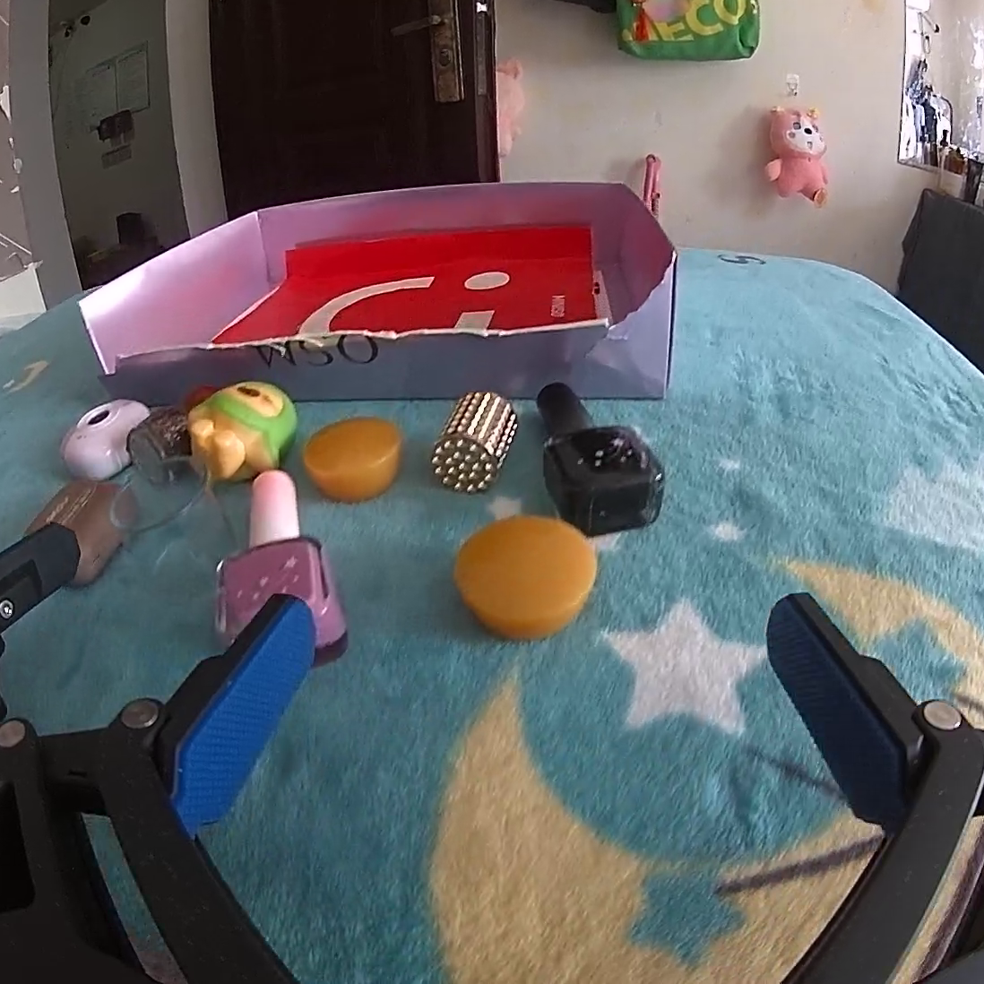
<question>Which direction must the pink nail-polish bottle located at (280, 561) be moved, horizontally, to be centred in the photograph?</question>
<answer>Right.</answer>
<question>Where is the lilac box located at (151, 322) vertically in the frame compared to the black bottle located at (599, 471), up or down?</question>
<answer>Up.</answer>
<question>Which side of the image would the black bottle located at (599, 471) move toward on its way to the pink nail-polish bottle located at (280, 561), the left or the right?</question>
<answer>Left.</answer>
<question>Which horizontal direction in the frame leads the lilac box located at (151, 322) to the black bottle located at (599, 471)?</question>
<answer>Right.</answer>
